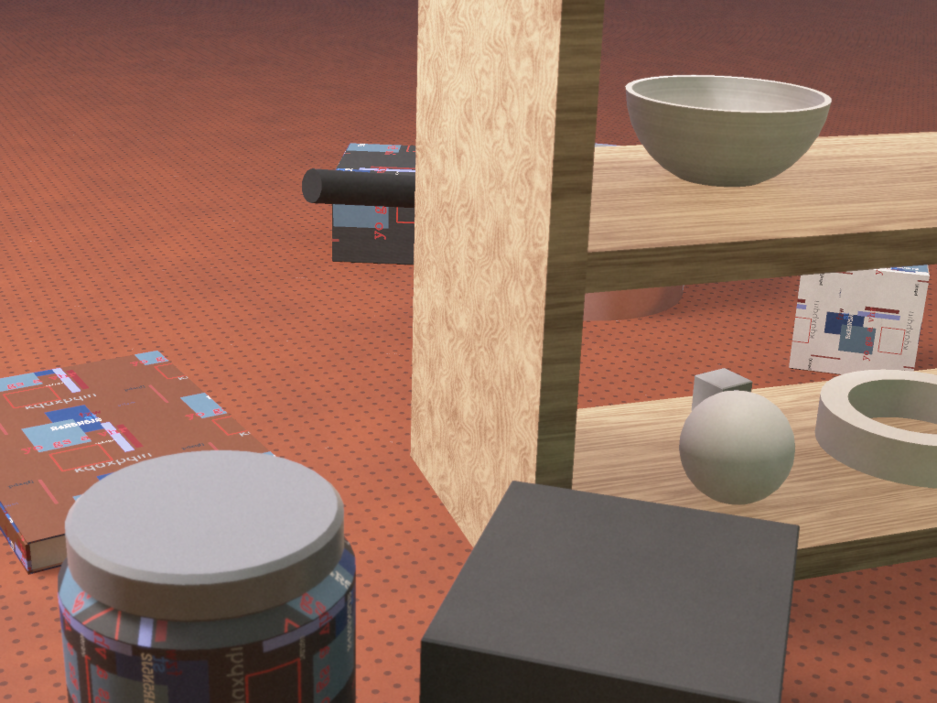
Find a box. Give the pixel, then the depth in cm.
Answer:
(859, 319), 86.1 cm

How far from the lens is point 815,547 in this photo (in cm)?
62.6

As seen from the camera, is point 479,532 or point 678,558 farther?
point 479,532

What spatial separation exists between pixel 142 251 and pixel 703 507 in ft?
1.955

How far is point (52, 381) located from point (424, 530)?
0.264 meters

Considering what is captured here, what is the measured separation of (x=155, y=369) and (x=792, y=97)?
0.405m

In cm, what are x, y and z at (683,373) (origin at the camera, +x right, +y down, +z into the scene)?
(14.2, 1.4, 87.2)

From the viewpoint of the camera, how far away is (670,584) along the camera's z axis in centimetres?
47.1

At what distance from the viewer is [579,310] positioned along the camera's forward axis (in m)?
0.537

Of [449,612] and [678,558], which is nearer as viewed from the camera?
[449,612]

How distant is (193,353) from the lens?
34.49 inches

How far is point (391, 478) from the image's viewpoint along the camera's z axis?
0.716 meters

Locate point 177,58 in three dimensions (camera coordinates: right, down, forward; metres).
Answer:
(-0.440, -0.444, 2.000)

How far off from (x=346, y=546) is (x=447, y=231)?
26.6 centimetres

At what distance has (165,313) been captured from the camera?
94.7cm

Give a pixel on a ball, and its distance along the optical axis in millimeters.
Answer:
(737, 448), 630 millimeters

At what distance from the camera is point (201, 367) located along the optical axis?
85.4 centimetres

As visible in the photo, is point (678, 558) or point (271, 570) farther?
point (678, 558)

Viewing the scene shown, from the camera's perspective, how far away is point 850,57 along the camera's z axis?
2.231 m
